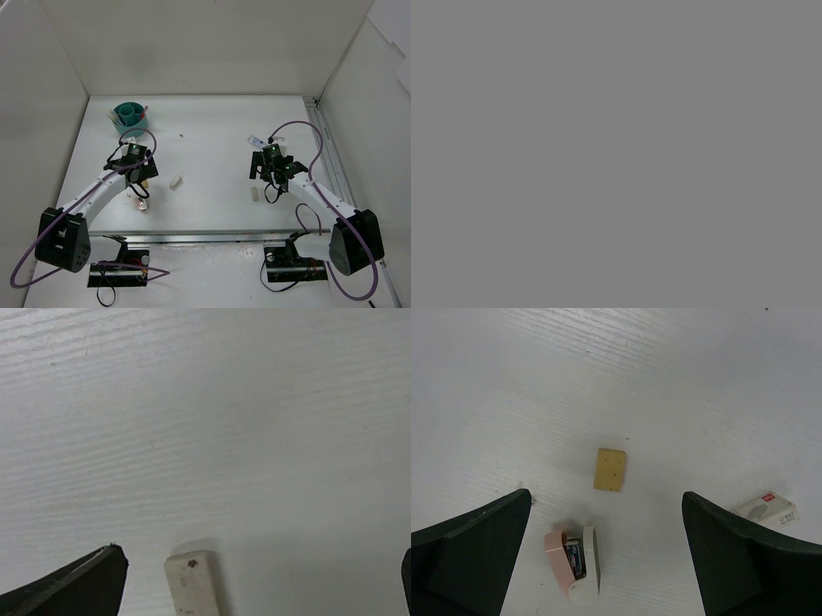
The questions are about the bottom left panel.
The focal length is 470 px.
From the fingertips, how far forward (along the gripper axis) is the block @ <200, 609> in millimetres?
about 21 mm

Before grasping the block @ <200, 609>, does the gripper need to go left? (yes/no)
yes

